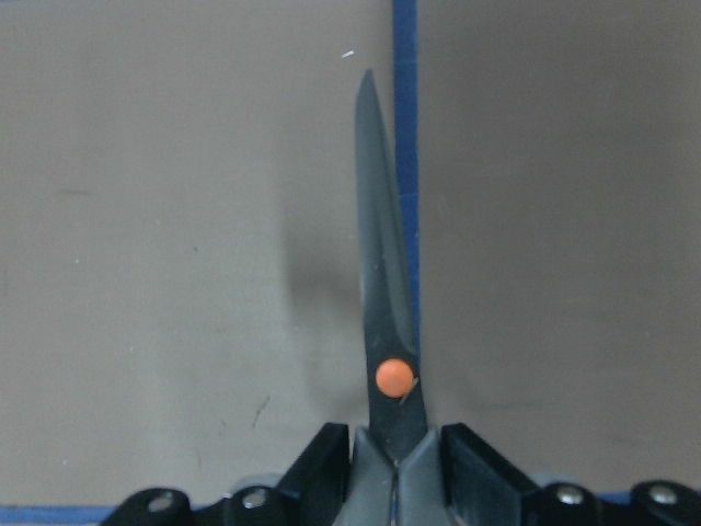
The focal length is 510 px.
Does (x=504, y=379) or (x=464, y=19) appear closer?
(x=464, y=19)

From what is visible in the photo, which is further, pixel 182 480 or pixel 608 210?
pixel 182 480

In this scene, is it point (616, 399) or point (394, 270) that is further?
point (616, 399)

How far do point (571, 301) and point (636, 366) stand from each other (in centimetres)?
4.3

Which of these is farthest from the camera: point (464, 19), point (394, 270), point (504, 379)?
point (504, 379)

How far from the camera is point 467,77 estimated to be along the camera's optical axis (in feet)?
0.695

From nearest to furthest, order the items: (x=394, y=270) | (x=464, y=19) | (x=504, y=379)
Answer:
1. (x=394, y=270)
2. (x=464, y=19)
3. (x=504, y=379)

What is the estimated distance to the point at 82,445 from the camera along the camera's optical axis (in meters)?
0.238

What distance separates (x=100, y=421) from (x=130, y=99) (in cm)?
14.7

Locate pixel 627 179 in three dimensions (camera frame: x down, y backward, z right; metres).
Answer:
(-0.035, -0.217, 0.116)

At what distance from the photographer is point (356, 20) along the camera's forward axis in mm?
209

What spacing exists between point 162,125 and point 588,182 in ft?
0.605

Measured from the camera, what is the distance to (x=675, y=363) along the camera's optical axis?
228 millimetres

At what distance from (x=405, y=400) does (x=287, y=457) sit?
0.385 ft

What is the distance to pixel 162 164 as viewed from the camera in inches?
8.65

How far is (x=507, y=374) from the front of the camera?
0.230 metres

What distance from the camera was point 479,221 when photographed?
0.220 metres

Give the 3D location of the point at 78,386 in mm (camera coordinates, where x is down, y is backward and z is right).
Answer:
(58, -234, -128)

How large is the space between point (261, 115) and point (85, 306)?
4.60 inches

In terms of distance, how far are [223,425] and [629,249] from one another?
7.83 inches

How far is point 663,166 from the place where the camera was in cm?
21.6

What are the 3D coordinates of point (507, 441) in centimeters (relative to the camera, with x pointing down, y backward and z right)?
(8.3, -23.4, 7.0)

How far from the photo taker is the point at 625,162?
21.6 centimetres
